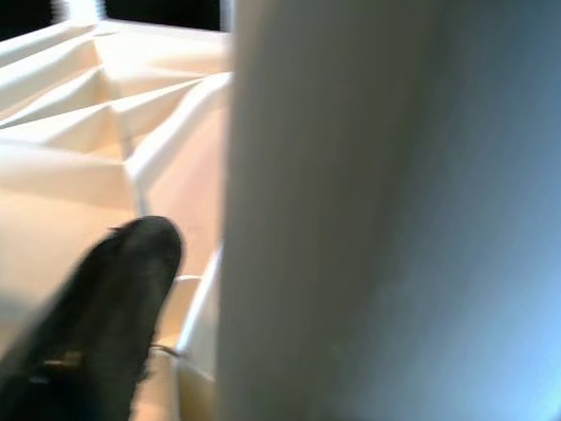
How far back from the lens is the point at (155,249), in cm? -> 8.1 centimetres
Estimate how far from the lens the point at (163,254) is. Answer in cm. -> 8.2 centimetres
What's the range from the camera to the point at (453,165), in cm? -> 3.6 centimetres
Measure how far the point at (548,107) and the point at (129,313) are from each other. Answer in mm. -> 62 millimetres
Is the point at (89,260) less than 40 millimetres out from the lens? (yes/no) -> No
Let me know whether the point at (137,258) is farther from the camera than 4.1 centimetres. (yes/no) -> Yes
